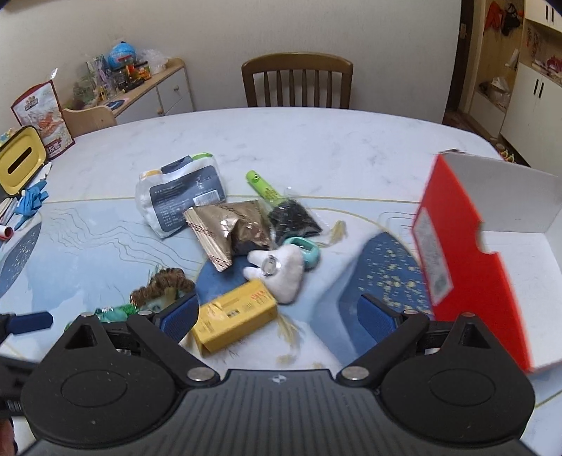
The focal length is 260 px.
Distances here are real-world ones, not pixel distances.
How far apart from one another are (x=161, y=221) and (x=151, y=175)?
5.6 cm

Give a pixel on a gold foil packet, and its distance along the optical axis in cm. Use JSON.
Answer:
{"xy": [228, 228], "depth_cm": 24.9}

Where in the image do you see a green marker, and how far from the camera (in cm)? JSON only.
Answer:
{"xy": [263, 185], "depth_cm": 33.2}

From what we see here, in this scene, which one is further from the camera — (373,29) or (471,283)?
(373,29)

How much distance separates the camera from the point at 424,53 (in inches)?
33.64

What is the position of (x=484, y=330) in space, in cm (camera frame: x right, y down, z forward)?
(7.0, 3.3, 6.4)

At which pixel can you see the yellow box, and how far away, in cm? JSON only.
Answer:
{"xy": [235, 321], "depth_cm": 20.0}

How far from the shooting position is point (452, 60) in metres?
0.834

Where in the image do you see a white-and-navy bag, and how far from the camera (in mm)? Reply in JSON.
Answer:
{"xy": [179, 198], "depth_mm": 305}

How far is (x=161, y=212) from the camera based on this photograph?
0.953ft

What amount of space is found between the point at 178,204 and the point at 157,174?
4.5 centimetres

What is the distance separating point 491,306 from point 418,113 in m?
1.301

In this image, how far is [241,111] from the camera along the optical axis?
0.538 meters

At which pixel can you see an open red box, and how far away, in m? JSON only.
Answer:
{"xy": [467, 266], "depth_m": 0.167}

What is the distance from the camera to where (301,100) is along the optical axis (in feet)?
3.473

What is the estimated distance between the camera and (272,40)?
913mm

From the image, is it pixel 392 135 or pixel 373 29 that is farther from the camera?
pixel 373 29

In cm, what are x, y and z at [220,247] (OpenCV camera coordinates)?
(-5.7, 1.3, 25.2)

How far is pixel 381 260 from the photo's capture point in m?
0.266

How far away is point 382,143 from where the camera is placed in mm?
423

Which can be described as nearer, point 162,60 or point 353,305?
point 353,305

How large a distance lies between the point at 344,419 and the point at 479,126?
3.131 m

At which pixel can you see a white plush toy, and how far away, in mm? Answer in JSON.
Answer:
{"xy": [284, 272], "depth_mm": 230}
